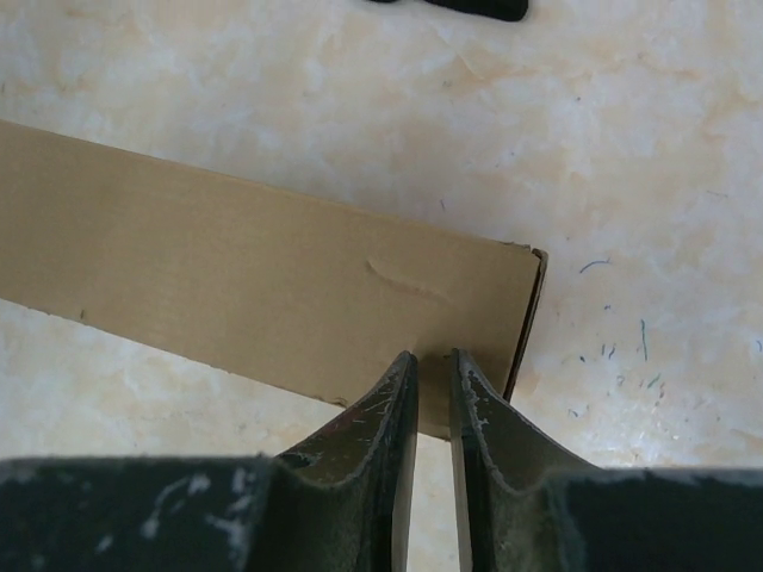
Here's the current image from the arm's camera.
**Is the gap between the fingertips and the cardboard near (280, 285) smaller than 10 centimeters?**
yes

